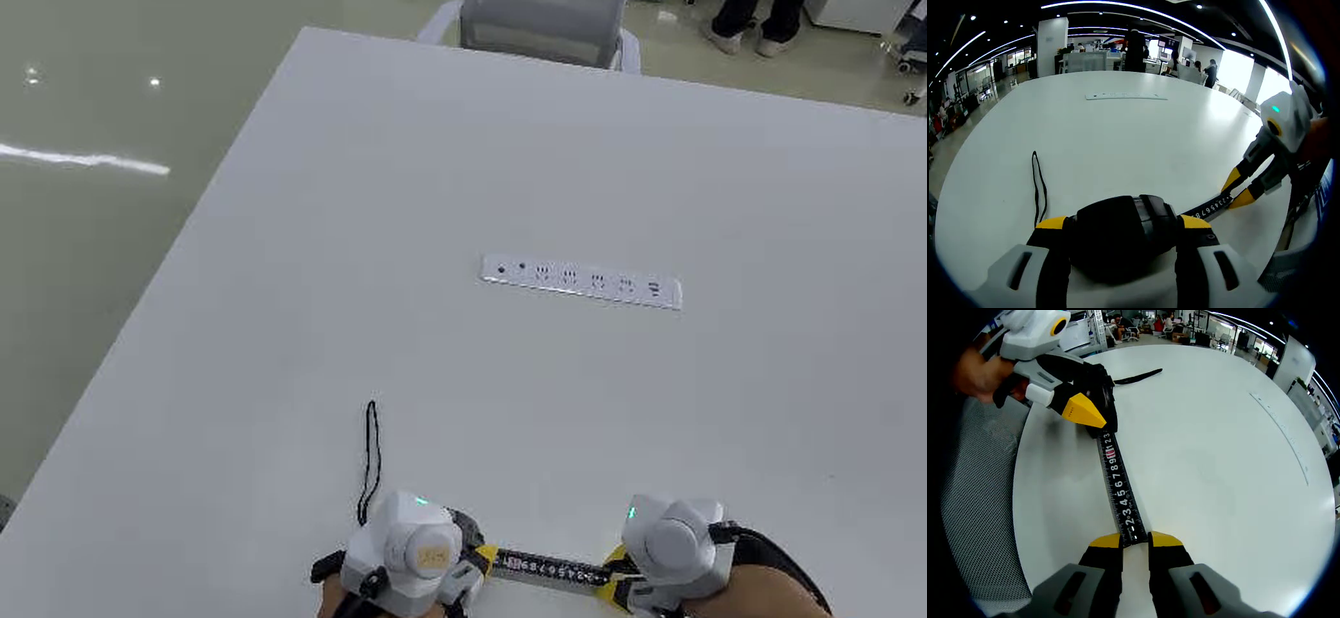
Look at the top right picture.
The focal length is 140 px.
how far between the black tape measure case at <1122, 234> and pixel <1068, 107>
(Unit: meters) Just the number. 0.355
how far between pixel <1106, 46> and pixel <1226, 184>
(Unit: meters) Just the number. 6.416
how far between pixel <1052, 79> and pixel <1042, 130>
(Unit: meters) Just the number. 0.603
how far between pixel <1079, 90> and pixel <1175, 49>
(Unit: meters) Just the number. 3.791
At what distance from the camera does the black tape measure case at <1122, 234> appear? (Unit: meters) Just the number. 0.069
